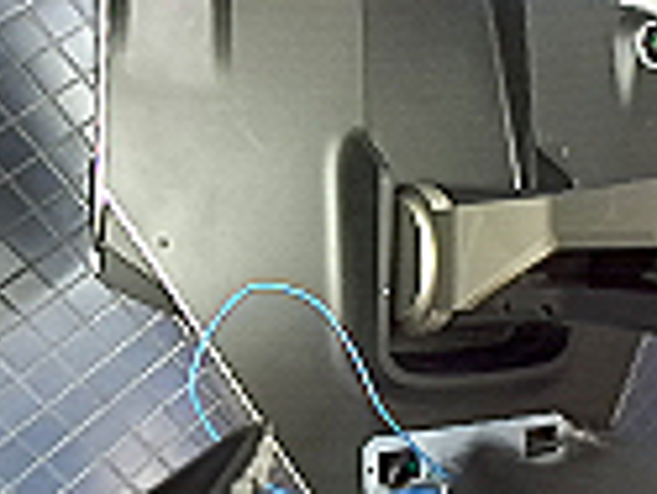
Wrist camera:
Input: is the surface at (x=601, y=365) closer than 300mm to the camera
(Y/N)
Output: N
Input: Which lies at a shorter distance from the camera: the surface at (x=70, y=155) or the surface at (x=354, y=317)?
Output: Going with the surface at (x=354, y=317).
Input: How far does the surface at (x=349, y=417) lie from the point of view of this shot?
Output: About 406mm from the camera.
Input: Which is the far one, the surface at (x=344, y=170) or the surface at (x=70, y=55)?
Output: The surface at (x=70, y=55) is deeper.
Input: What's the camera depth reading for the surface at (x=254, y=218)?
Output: 395mm, roughly.
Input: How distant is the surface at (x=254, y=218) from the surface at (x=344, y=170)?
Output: About 89mm, straight-line.
